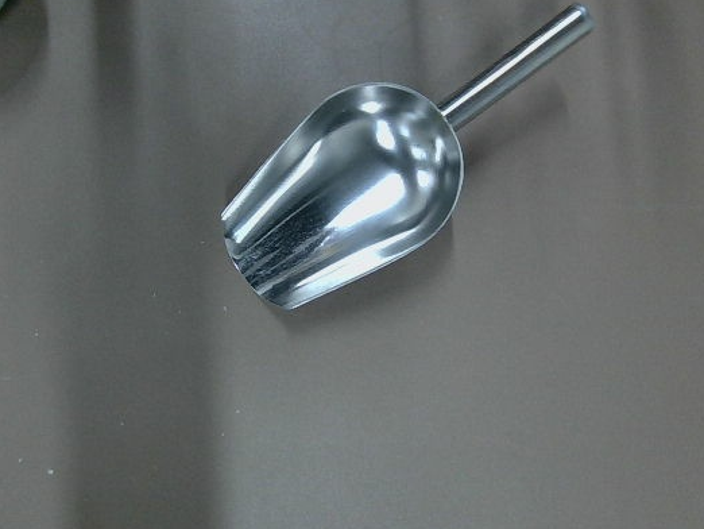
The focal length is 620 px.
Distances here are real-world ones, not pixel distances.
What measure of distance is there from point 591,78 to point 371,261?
183 mm

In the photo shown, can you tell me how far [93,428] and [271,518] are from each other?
0.121 metres

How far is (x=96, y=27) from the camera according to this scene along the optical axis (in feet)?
1.258

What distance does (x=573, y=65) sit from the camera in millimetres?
399

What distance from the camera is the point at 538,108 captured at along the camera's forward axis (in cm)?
39.6

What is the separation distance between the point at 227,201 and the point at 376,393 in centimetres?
14.9

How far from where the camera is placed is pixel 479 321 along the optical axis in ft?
1.270

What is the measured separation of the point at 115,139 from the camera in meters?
0.380

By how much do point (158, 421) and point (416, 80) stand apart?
0.264 m

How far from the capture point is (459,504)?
0.380 metres

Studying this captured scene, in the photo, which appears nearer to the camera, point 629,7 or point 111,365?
point 111,365

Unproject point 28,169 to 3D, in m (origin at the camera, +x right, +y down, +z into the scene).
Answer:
(-0.199, -0.059, 0.376)

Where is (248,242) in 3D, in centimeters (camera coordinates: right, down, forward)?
(-6.2, -1.3, 37.1)

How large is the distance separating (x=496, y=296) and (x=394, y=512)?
0.477 ft

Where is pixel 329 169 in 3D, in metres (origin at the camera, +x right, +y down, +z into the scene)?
(-0.013, -0.055, 0.362)

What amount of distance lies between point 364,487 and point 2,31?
0.360m

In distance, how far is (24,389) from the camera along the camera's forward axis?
369 millimetres

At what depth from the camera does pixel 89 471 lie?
1.210 feet

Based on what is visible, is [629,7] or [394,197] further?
[629,7]

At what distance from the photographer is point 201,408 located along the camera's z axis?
37.5 centimetres
